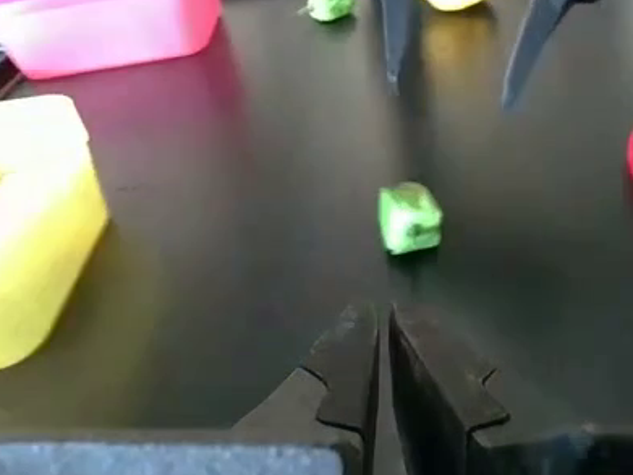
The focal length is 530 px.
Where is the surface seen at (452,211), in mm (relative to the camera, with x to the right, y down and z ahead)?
(65, -12, 248)

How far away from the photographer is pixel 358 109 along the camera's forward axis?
0.337 m

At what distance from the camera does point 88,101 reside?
1.376 ft

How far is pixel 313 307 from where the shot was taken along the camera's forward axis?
21.8cm

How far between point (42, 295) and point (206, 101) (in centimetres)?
19.6

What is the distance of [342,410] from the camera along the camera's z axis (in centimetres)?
6.2

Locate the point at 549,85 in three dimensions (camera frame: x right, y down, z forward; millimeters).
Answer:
(145, -95, 319)

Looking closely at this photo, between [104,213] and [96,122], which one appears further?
[96,122]

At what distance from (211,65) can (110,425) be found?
1.029 ft

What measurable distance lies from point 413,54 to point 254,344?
265 millimetres

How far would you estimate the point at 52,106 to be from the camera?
0.265 m

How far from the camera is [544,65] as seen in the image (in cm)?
33.9

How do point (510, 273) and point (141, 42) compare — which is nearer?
point (510, 273)

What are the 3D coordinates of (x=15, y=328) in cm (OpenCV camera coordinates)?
(-12.5, 3.8, 22.2)

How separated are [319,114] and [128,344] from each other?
0.190m

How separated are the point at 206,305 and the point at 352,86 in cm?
20.1

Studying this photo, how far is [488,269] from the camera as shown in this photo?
8.54 inches

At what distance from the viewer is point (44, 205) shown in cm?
24.0

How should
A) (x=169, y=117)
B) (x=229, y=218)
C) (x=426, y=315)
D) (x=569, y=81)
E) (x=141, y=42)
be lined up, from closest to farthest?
(x=426, y=315), (x=229, y=218), (x=569, y=81), (x=169, y=117), (x=141, y=42)

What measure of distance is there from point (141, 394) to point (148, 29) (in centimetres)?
33.0

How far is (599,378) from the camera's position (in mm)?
173

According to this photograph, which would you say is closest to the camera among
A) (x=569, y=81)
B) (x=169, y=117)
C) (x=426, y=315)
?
(x=426, y=315)

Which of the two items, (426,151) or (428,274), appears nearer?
(428,274)
